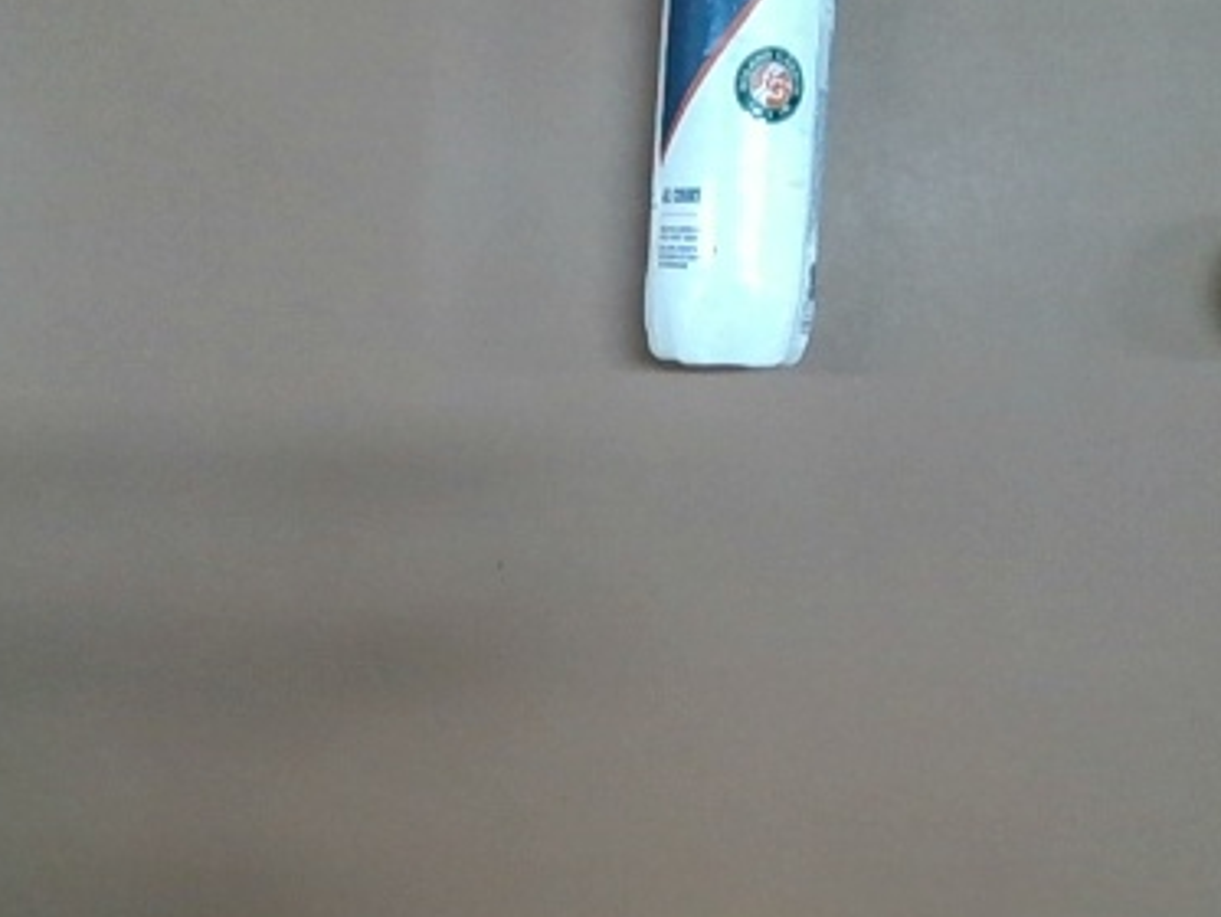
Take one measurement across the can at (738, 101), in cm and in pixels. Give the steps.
Physical size ≈ 6.9 cm
Opposite edges: (660, 96), (827, 107)
Size in the image = √((827 - 660)² + (107 - 96)²) = 167 px
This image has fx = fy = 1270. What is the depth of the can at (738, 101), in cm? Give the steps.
Distance from the camera = focal length × physical size / size in the image = 1270 × 6.9 / 167 = 52.5 cm
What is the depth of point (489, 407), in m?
0.61
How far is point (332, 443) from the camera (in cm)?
61.7
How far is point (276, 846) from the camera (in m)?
0.65
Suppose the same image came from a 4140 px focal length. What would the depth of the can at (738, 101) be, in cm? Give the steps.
Distance from the camera = focal length × physical size / size in the image = 4140 × 6.9 / 167 = 171.1 cm
